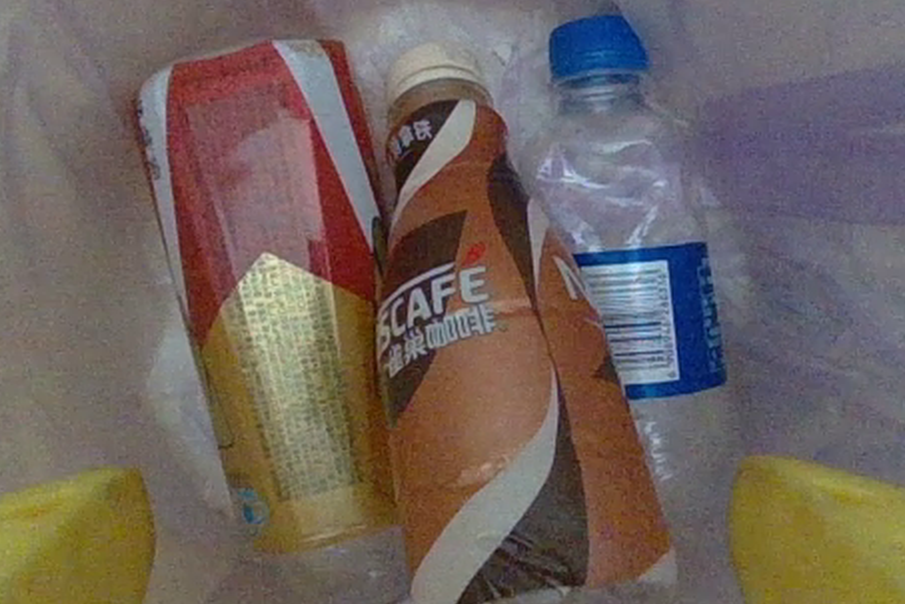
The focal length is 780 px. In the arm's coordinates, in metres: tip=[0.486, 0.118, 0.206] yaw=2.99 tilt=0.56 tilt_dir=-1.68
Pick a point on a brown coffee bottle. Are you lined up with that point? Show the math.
Brown coffee bottle: pixel (490, 365)
Going straight down, the gripper lands at: (448, 426)
Offset right in the picture ≈ 0.008 m
Offset up in the picture ≈ 0.011 m
Picture right, in the arm's axes = (cos(yaw), sin(yaw)) = (cos(2.99), sin(2.99)) = (-0.989, 0.151)
Picture up, in the arm's axes = (-sin(yaw), cos(yaw)) = (-0.151, -0.989)
Move = offset right · picture right + offset up · picture up = 0.008 · (-0.989, 0.151) + 0.011 · (-0.151, -0.989) = (-0.010, -0.010) m
New position = tip + move = (0.486, 0.118) + (-0.010, -0.010) = (0.476, 0.108) m
Length of the move = √((-0.010)² + (-0.010)²) = 0.014 m
Lined up (within 0.02 m)? 0.014 < 0.02, so yes
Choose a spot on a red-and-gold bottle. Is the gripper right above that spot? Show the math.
Red-and-gold bottle: pixel (270, 305)
Going straight down, the gripper lands at: (448, 426)
Offset right in the picture ≈ -0.048 m
Offset up in the picture ≈ 0.024 m
Picture right, in the arm's axes = (cos(yaw), sin(yaw)) = (cos(2.99), sin(2.99)) = (-0.989, 0.151)
Picture up, in the arm's axes = (-sin(yaw), cos(yaw)) = (-0.151, -0.989)
Move = offset right · picture right + offset up · picture up = -0.048 · (-0.989, 0.151) + 0.024 · (-0.151, -0.989) = (0.044, -0.031) m
New position = tip + move = (0.486, 0.118) + (0.044, -0.031) = (0.530, 0.087) m
Length of the move = √(0.044² + (-0.031)²) = 0.054 m
Lined up (within 0.02 m)? 0.054 ≥ 0.02, so no
